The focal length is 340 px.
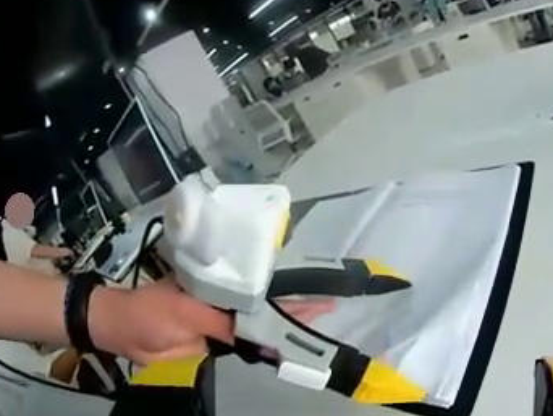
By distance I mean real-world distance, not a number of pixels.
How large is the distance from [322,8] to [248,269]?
574.3cm

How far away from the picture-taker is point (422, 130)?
622mm

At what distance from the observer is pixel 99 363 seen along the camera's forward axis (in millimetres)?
1329

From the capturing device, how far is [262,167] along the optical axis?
155.71 inches

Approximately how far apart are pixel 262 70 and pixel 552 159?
523.6 centimetres

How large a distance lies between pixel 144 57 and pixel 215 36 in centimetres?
120.2

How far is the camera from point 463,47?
192.7 cm

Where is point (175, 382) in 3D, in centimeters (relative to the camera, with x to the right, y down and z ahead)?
(-4.7, 7.2, 12.8)

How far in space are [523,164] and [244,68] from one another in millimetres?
5208

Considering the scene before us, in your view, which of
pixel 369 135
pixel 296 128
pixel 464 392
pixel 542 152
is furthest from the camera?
pixel 296 128

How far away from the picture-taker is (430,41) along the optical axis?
209.5 cm

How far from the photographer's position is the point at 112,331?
0.23m

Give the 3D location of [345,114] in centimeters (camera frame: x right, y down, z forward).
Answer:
(55.6, -79.5, 277.0)

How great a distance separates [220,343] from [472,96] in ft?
2.31

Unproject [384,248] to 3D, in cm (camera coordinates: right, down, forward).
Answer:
(11.8, 4.5, 36.2)

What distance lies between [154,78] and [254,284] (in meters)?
4.80

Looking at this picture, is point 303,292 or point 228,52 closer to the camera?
point 303,292

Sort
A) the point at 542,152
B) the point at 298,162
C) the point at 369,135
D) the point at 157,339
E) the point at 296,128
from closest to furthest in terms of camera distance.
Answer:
the point at 157,339, the point at 542,152, the point at 369,135, the point at 298,162, the point at 296,128

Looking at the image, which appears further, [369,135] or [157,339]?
[369,135]

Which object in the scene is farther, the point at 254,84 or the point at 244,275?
the point at 254,84

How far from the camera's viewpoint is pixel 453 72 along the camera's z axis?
91.0cm

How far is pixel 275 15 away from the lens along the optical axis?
4.89 metres

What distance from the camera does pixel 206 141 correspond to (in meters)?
4.48
